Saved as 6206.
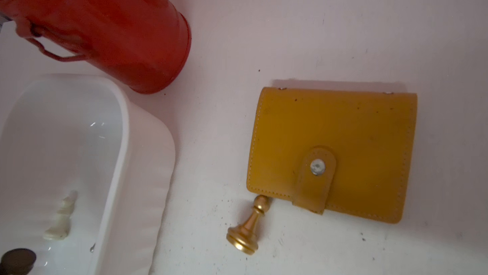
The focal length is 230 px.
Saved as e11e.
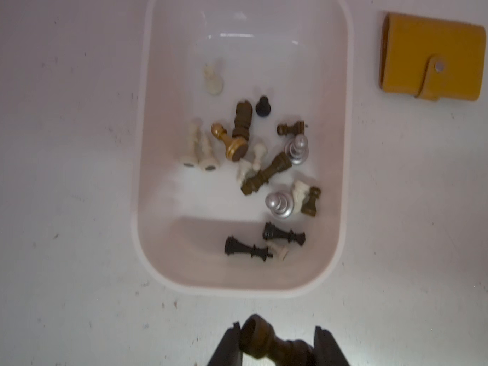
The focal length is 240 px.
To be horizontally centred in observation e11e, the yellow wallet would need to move left.
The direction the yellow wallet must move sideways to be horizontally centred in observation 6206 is left.
